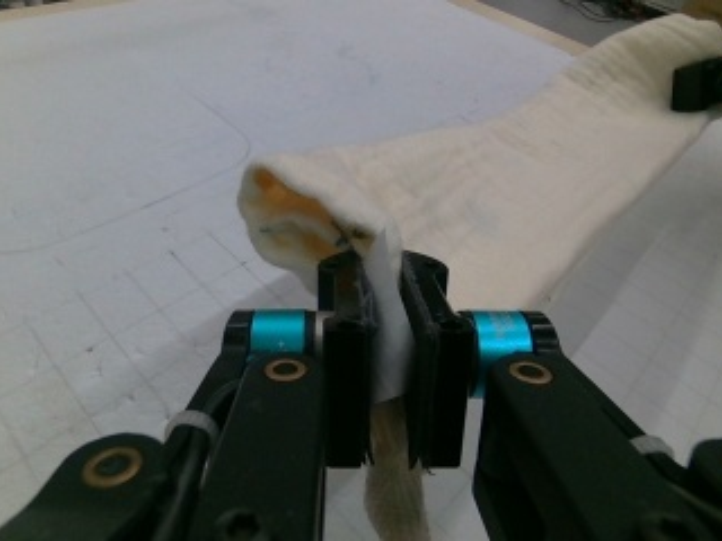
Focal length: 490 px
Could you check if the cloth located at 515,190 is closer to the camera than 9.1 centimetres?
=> no
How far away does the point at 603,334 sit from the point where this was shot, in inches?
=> I'd estimate 8.4 inches.
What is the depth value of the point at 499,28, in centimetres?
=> The point at 499,28 sits about 47.0 centimetres away.
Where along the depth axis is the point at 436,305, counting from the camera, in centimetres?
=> That's 8.9 centimetres.
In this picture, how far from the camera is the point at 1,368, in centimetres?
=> 15.3 centimetres.
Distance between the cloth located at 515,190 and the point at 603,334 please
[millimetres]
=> About 74 millimetres apart.
